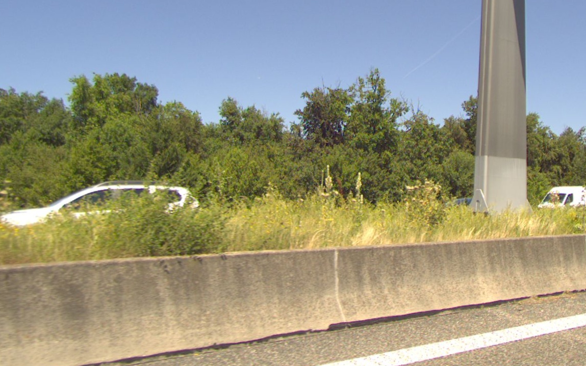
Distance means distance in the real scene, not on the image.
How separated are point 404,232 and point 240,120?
52785 millimetres

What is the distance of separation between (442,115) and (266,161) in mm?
31447

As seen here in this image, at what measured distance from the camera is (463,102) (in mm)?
71761

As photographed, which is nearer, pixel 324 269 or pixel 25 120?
pixel 324 269

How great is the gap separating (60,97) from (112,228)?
7197 cm

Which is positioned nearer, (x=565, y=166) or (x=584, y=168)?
(x=584, y=168)

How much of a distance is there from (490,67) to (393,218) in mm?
4032

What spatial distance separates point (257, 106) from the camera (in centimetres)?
5792

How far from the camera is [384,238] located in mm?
6042

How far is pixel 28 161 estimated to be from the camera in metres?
54.8

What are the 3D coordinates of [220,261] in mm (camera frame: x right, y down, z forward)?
(-659, 701, 4716)

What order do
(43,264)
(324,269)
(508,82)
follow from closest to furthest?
(43,264)
(324,269)
(508,82)

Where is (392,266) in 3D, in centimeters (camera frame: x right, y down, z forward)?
(114, 91, 563)

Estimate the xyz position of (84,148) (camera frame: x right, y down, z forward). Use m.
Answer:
(-18.43, -2.93, 46.31)

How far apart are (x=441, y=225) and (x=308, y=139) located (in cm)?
5401

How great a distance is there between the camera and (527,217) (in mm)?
7395

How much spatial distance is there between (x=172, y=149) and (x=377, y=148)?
1019 inches

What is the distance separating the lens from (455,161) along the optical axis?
54.0m

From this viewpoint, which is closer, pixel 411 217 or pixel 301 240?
pixel 301 240

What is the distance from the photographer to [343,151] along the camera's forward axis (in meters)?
49.0

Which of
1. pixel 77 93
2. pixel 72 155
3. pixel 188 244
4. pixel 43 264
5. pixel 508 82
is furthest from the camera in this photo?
pixel 77 93

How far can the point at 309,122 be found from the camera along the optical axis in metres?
63.0

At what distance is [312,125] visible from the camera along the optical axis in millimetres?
62821
